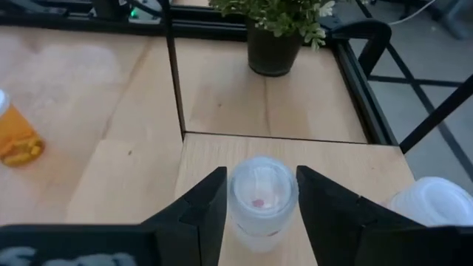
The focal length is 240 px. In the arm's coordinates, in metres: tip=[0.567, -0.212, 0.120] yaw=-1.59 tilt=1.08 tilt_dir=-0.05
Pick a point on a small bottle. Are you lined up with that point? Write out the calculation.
Small bottle: pixel (22, 144)
Where the gripper would land if lowered vertically: (259, 176)
Error right in the picture ~ -0.213 m
Error up in the picture ~ 0.084 m
Picture right, in the arm's axes = (cos(yaw), sin(yaw)) = (cos(-1.59), sin(-1.59)) = (-0.019, -1.000)
Picture up, in the arm's axes = (-sin(yaw), cos(yaw)) = (1.000, -0.019)
Move = error right * picture right + error up * picture up = -0.213 * (-0.019, -1.000) + 0.084 * (1.000, -0.019) = (0.088, 0.211) m
Target = tip + move = (0.567, -0.212) + (0.088, 0.211) = (0.655, -0.001) m
Distance to move = sqrt(0.088**2 + 0.211**2) = 0.229 m
Lined up (within 0.02 m)? 0.229 >= 0.02, so no
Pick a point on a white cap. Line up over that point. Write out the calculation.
White cap: pixel (4, 96)
Where the gripper would land if lowered vertically: (259, 176)
Error right in the picture ~ -0.205 m
Error up in the picture ~ 0.096 m
Picture right, in the arm's axes = (cos(yaw), sin(yaw)) = (cos(-1.59), sin(-1.59)) = (-0.019, -1.000)
Picture up, in the arm's axes = (-sin(yaw), cos(yaw)) = (1.000, -0.019)
Move = error right * picture right + error up * picture up = -0.205 * (-0.019, -1.000) + 0.096 * (1.000, -0.019) = (0.100, 0.203) m
Target = tip + move = (0.567, -0.212) + (0.100, 0.203) = (0.667, -0.009) m
Distance to move = sqrt(0.100**2 + 0.203**2) = 0.226 m
Lined up already (within 0.02 m)? 0.226 >= 0.02, so no
